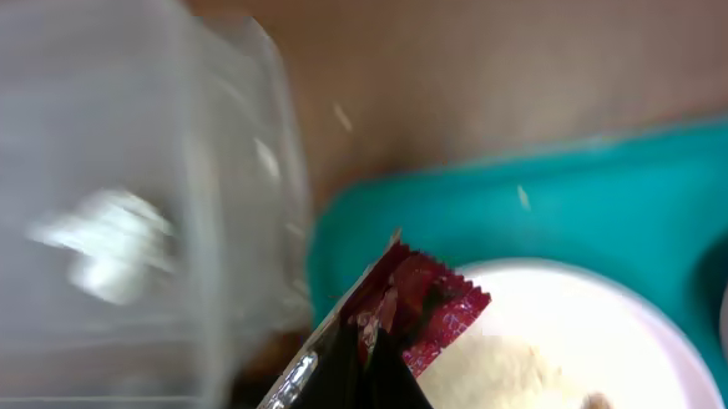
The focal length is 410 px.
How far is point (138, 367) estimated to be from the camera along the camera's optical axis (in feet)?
0.945

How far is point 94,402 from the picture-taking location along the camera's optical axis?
294 mm

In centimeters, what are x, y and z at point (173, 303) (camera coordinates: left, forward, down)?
(13.0, 27.6, 6.8)

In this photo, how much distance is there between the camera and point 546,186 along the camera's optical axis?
0.729 ft

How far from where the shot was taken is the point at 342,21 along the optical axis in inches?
9.61

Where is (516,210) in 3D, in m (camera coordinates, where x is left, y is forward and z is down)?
(-0.085, 0.227, 0.003)

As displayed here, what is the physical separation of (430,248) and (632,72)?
0.470ft

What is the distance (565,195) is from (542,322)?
0.235ft

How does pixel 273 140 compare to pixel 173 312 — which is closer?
pixel 273 140

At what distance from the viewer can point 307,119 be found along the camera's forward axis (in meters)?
0.253

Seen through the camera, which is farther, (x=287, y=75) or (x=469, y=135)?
(x=287, y=75)

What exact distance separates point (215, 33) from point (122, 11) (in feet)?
0.237

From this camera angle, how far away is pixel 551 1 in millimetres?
218

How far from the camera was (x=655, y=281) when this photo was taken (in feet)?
0.702

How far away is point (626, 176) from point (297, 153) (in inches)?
7.31

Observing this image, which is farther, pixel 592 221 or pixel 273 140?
pixel 273 140

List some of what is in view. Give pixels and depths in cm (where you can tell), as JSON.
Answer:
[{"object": "clear bin", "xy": [112, 151]}, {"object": "teal tray", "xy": [526, 207], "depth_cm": 22.6}, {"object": "red snack wrapper", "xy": [419, 303]}]

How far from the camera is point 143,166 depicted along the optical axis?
27.7cm
